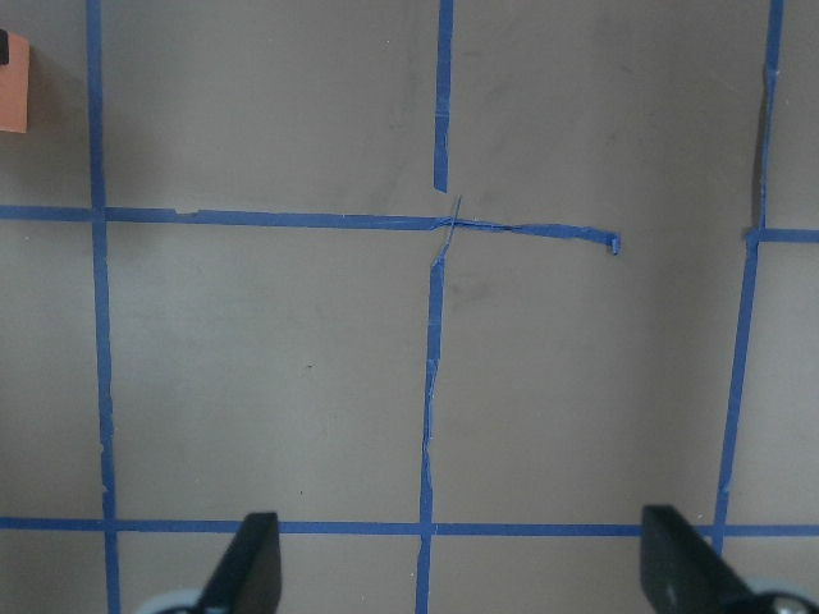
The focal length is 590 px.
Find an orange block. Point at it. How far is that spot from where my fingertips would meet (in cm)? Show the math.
Where the fingertips would meet: pixel (456, 523), depth ≈ 16.0 cm
Orange block: pixel (13, 118), depth ≈ 38.2 cm
Forward = object depth − fingertip depth = 38.2 − 16.0 = 22.2 cm
Right of the fingertips ≈ -27.0 cm
Down from the fingertips ≈ -18.2 cm
Distance = √(forward² + right² + down²) = √(22.2² + (-27.0)² + (-18.2)²) = 39.4 cm
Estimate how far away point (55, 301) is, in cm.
43.3
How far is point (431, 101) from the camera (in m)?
0.421
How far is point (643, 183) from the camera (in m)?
0.435
